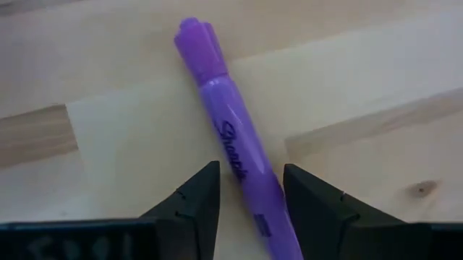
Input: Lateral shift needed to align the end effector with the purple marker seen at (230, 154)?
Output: Left: 1.1 centimeters
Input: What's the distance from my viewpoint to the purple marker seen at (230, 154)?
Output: 10.0 centimeters
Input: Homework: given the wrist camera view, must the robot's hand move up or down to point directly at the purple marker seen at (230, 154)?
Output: Up
